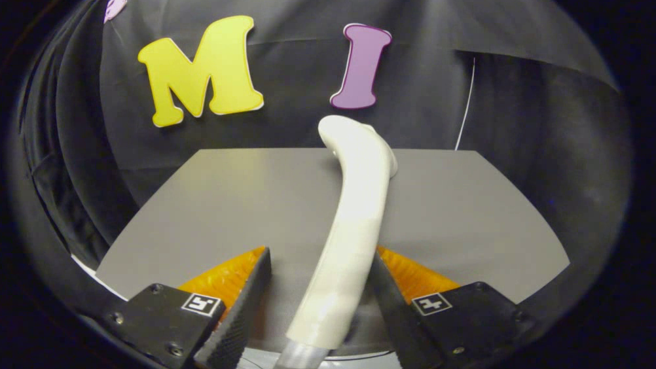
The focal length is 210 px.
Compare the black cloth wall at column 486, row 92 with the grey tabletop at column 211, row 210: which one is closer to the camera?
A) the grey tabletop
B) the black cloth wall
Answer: A
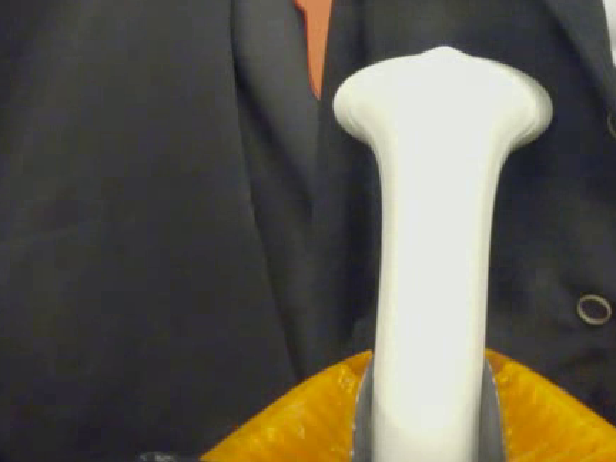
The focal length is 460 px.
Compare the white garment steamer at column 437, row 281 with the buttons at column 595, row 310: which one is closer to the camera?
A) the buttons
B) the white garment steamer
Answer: B
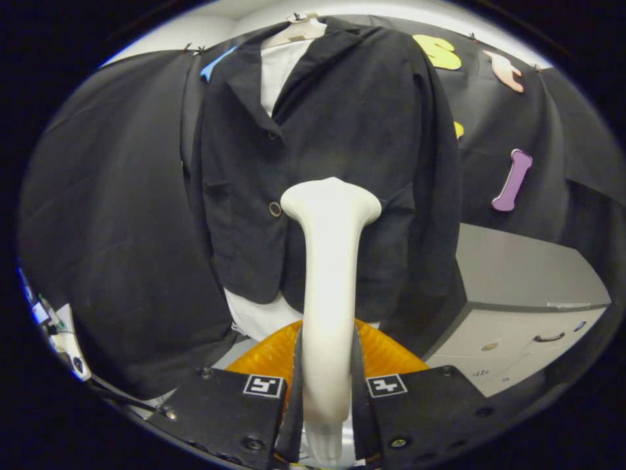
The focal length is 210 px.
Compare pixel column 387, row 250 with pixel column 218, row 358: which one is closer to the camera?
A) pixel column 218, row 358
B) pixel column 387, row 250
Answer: B
